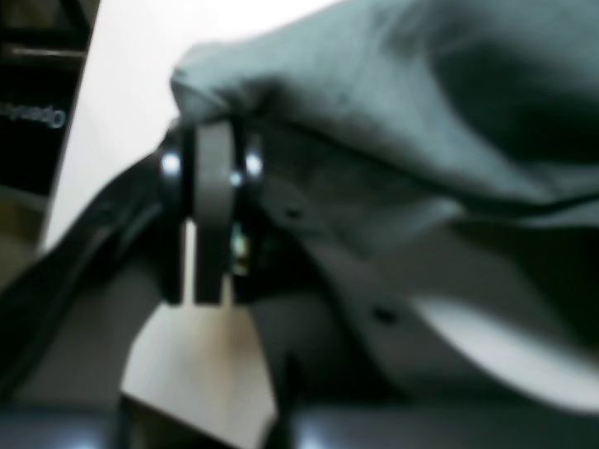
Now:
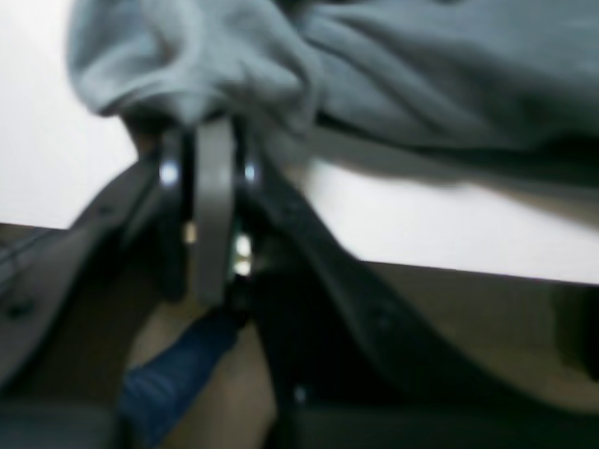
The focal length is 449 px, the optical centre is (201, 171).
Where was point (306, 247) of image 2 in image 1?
on the gripper
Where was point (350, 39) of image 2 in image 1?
hidden
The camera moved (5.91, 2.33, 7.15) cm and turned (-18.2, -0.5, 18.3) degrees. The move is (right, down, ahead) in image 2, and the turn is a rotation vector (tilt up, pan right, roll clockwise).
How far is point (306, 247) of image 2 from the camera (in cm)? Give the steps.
Same point in image 1: it moves with the camera, so can't triangulate
Depth by eye ~ 7.5 cm
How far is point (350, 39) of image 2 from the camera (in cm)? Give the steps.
Same point in image 1: hidden, so can't triangulate
Depth by eye ~ 14.1 cm
